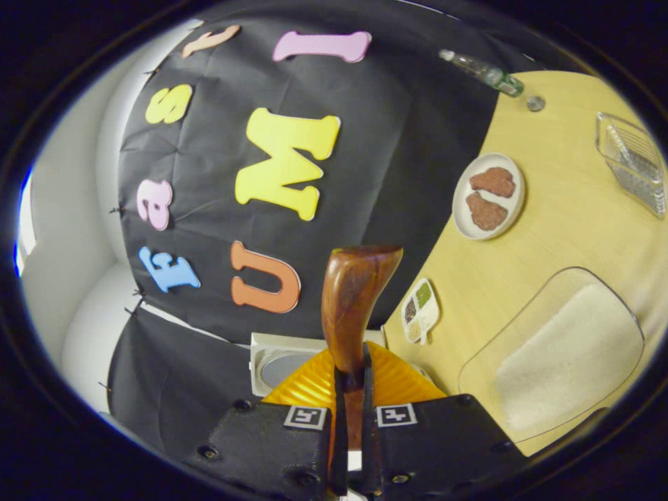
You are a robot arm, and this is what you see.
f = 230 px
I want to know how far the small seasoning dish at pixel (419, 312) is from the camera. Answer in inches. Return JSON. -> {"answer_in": 22.8}
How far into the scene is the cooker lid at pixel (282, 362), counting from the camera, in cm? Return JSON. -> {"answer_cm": 38.1}
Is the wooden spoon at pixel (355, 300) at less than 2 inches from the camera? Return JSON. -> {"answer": false}
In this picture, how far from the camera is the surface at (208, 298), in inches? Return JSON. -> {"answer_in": 34.7}
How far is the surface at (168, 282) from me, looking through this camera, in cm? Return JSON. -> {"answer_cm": 86.4}
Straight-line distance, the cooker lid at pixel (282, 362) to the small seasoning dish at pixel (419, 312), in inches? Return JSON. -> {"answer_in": 16.0}
